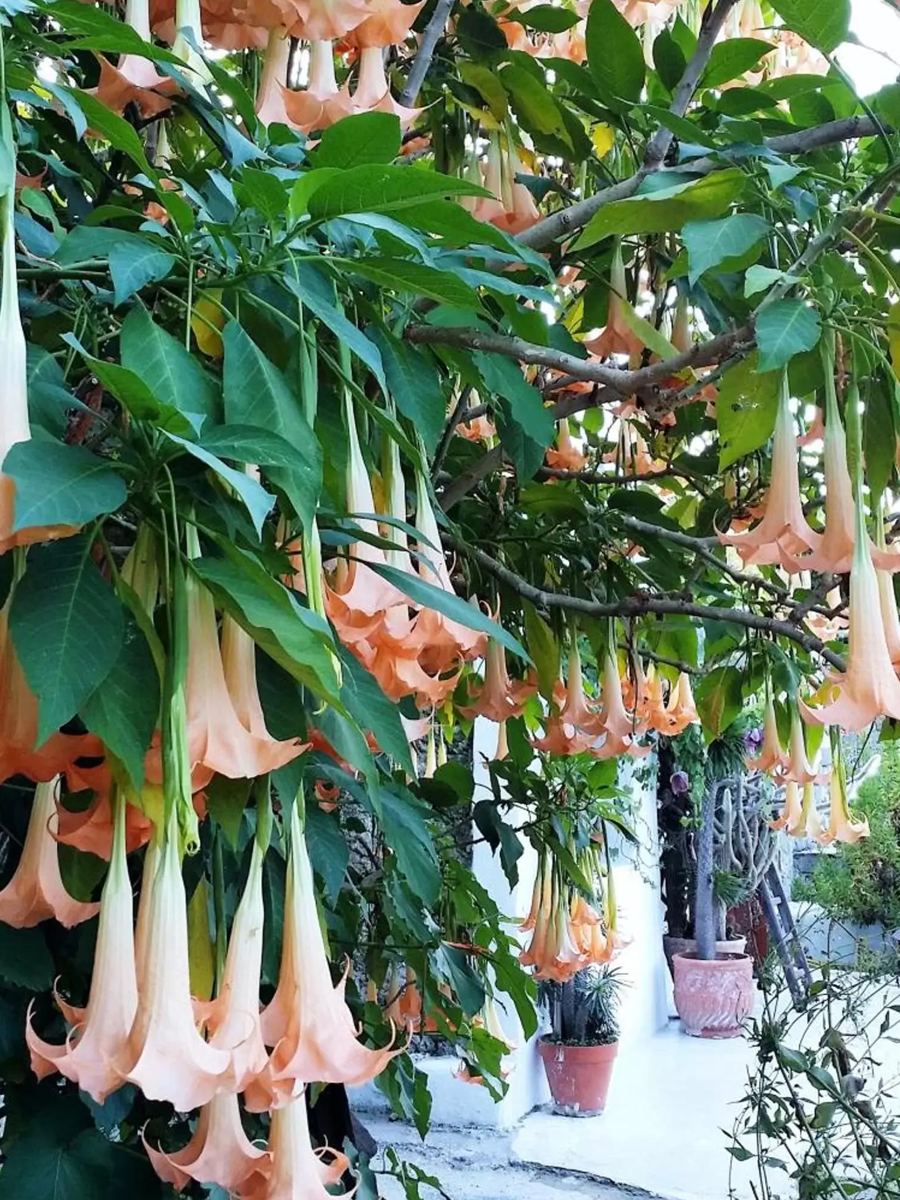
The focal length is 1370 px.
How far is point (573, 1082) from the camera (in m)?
4.71
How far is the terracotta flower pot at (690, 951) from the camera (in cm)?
659.4
